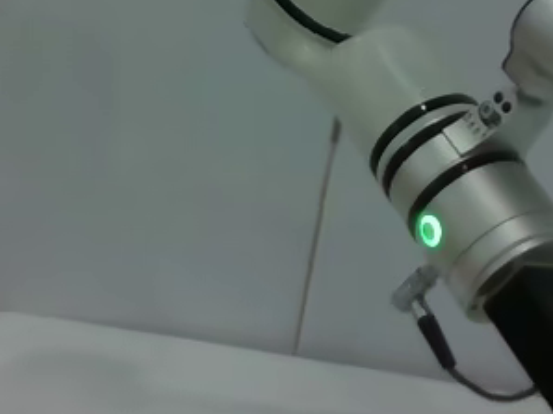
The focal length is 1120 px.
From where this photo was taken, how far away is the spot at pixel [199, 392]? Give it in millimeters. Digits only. 711
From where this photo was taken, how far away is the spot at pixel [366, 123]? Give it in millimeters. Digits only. 538
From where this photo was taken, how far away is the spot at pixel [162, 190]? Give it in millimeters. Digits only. 767
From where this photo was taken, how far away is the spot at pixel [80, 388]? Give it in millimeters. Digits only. 682
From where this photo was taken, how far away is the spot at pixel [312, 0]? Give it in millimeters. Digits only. 534
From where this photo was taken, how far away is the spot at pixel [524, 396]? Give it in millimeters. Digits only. 814
